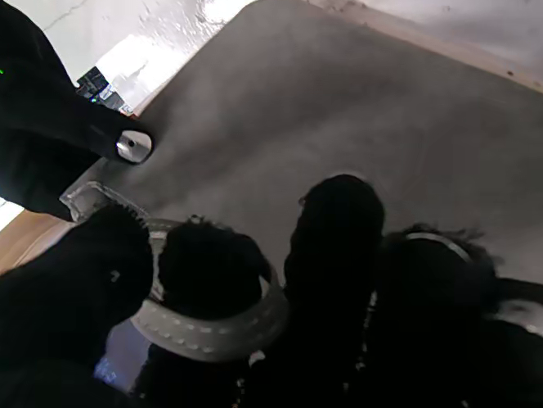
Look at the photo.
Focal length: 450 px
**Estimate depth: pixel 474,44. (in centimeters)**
20.4 centimeters.

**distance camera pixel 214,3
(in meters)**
0.342 meters.

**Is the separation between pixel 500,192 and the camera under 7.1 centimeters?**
No.

